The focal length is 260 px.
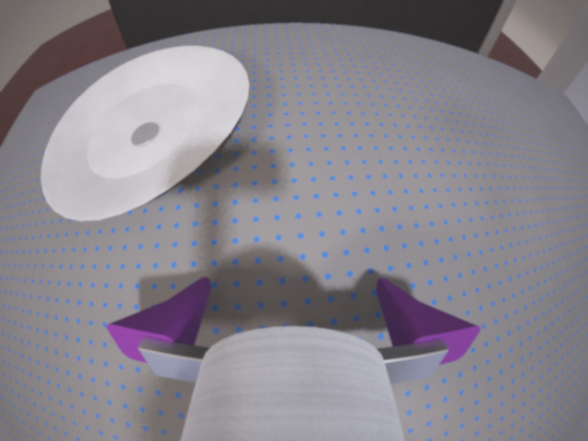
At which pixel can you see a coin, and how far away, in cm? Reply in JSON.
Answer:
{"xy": [144, 134], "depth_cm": 14.9}

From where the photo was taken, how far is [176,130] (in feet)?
0.50

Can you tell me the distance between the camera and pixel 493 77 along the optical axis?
227 mm

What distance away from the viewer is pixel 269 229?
0.13 metres

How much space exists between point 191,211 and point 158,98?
0.366 feet

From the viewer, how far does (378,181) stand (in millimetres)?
145

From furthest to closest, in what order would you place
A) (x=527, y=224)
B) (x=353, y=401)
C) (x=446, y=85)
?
(x=446, y=85) > (x=527, y=224) > (x=353, y=401)

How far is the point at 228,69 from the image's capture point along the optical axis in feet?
0.53

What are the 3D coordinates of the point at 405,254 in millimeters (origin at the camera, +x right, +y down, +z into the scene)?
(60, 18, 127)

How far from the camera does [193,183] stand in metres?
0.14

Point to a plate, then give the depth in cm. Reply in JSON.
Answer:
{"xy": [127, 100], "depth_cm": 16.9}

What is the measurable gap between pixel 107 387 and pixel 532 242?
29.3 cm

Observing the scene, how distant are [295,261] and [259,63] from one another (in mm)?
174

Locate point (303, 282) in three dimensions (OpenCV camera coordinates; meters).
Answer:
(0.005, 0.030, 0.120)

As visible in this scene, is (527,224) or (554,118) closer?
(527,224)

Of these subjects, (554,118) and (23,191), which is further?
(554,118)

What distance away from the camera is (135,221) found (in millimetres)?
130

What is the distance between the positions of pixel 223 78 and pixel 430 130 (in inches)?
6.27

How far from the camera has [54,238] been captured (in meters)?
0.12
